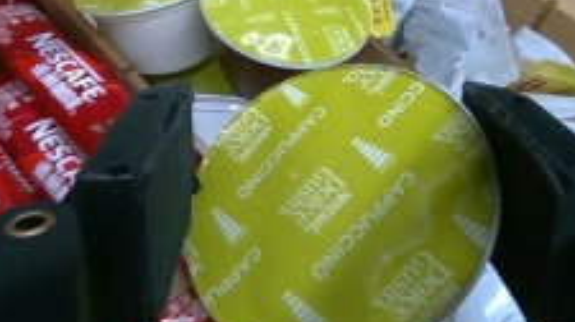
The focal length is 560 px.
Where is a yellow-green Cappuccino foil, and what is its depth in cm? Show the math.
Pixel: (348, 200)
Edges: (195, 215), (497, 215)
Size in pixels = 497 − 195 = 302 px
True size ≈ 4.5 cm
Depth = focal length × true size ÷ size in pixels = 560 × 4.5 ÷ 302 = 8.3 cm
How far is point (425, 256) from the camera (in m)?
0.075
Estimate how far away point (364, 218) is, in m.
0.078
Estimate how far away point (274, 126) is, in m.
0.093
